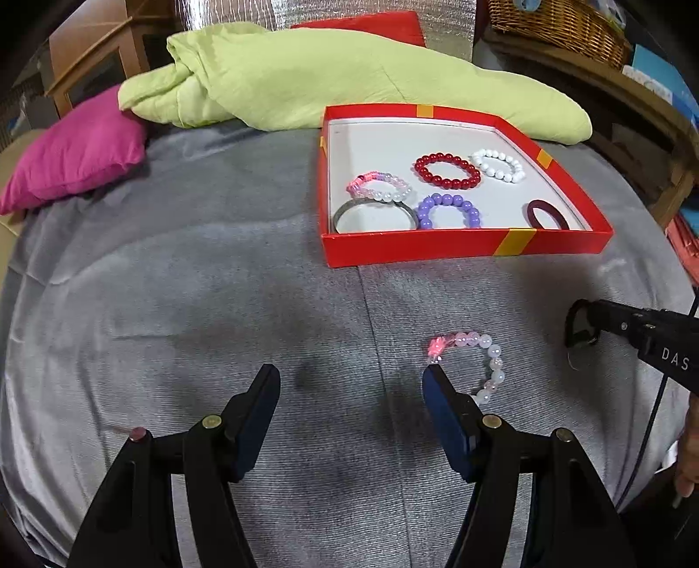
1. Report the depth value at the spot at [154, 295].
17.4 cm.
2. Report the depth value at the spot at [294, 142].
30.2 cm.
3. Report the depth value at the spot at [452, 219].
19.2 cm.
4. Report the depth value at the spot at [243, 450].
6.8 cm.
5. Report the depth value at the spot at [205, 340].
15.1 cm.
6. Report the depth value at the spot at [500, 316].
14.8 cm.
